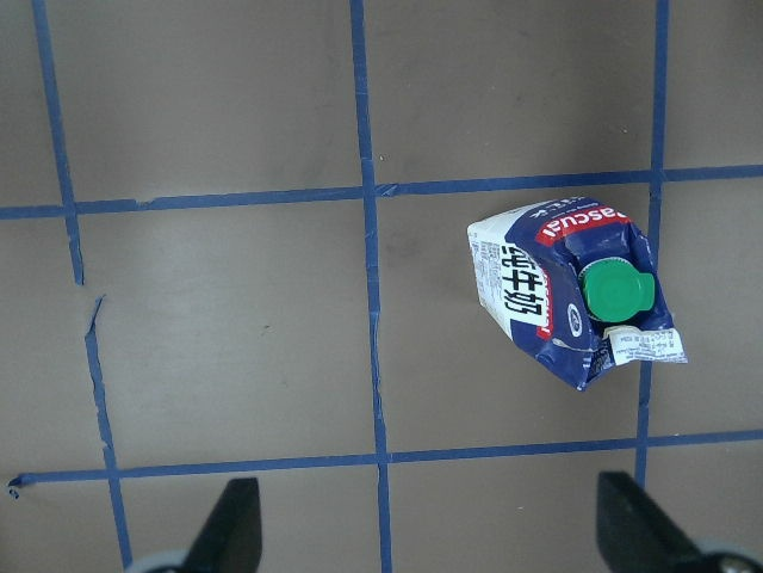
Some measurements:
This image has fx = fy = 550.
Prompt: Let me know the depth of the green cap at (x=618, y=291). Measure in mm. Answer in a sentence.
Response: The z-distance from the camera to the green cap at (x=618, y=291) is 277 mm.

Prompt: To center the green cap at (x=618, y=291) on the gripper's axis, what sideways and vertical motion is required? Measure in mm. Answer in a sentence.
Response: In the wrist camera view, aligning the jaws with the green cap at (x=618, y=291) takes a move of 105 mm to the right and 42 mm up.

